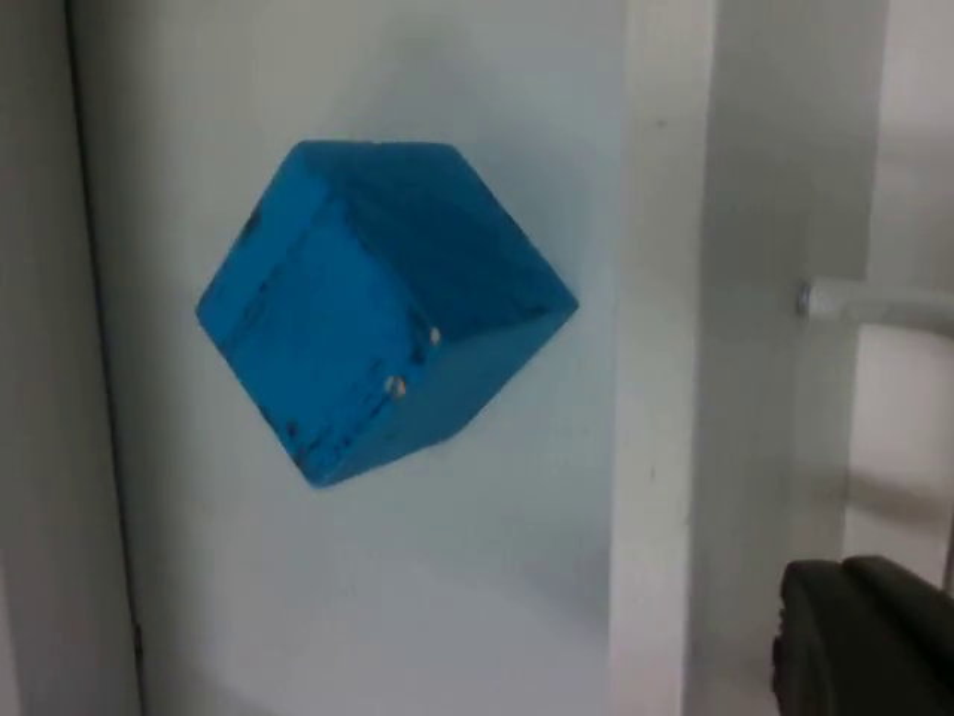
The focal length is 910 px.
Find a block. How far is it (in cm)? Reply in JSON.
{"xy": [380, 306], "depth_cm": 17.1}
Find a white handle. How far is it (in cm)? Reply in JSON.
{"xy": [880, 306], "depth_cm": 15.8}
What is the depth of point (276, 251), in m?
0.187
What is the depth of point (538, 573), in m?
0.230
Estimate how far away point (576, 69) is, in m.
0.202
